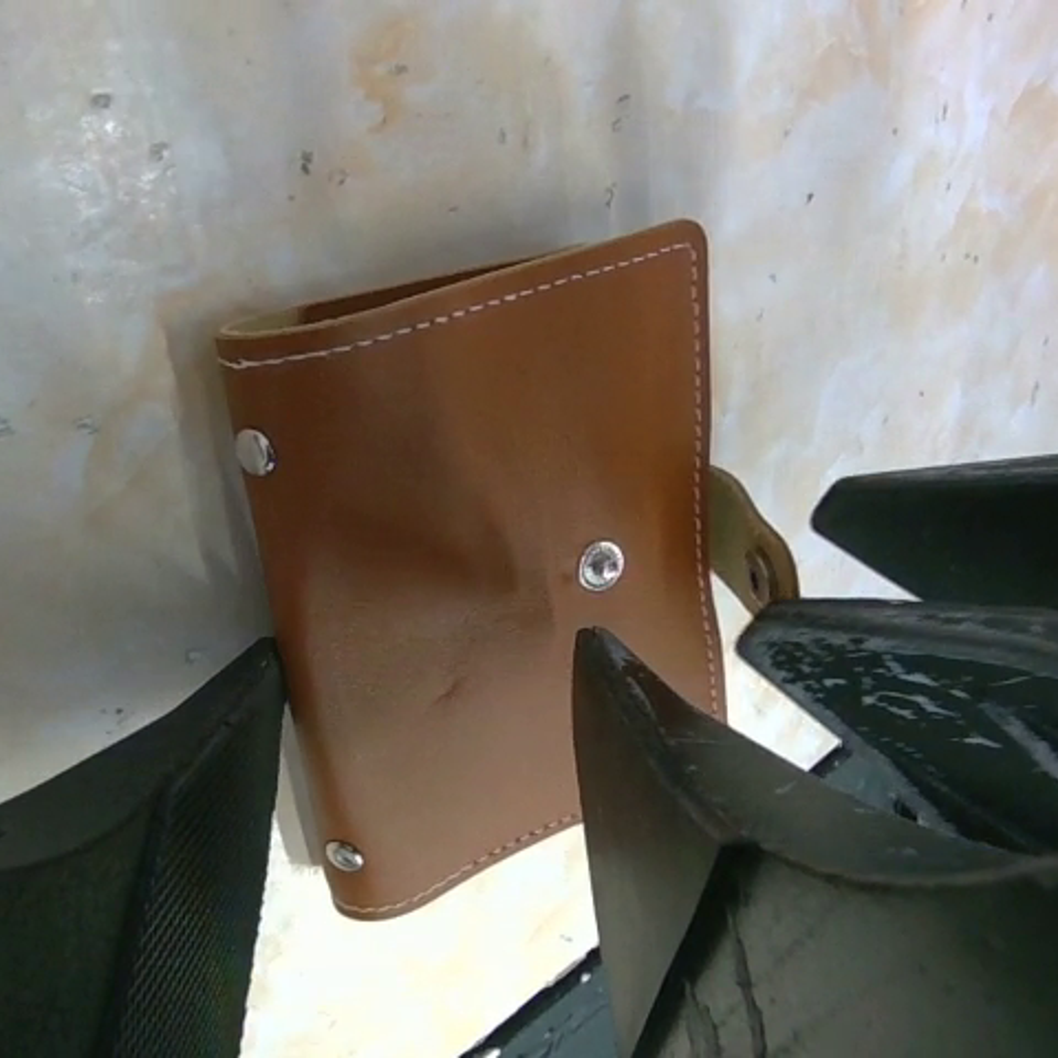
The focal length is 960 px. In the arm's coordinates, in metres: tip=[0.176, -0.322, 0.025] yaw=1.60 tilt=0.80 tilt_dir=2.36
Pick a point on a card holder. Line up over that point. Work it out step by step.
Card holder: at (470, 408)
Going straight down, the gripper lands at: (429, 652)
Gap right in the image ~ 0.004 m
Gap up in the image ~ 0.039 m
Image right, in the arm's axes = (cos(yaw), sin(yaw)) = (cos(1.60), sin(1.60)) = (-0.029, 1.000)
Image up, in the arm's axes = (-sin(yaw), cos(yaw)) = (-1.000, -0.029)
Move = gap right * image right + gap up * image up = 0.004 * (-0.029, 1.000) + 0.039 * (-1.000, -0.029) = (-0.039, 0.003) m
New position = tip + move = (0.176, -0.322) + (-0.039, 0.003) = (0.137, -0.319) m
Length of the move = sqrt((-0.039)**2 + 0.003**2) = 0.039 m
Lined up before moving (within 0.02 m)? 0.039 >= 0.02, so no
